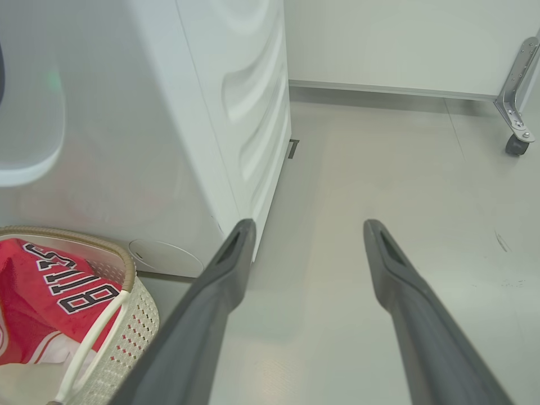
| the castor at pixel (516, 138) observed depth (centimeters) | 61 |
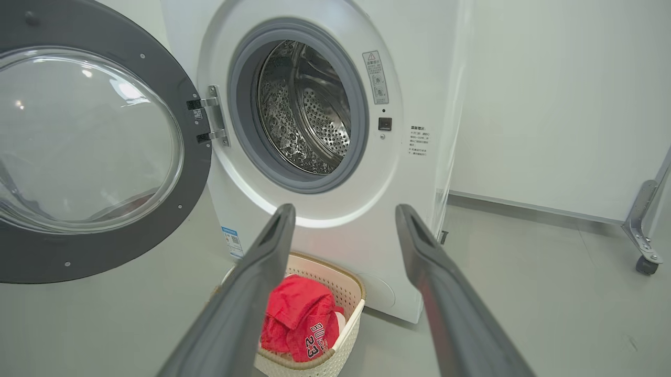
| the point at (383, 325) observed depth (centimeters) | 59 |
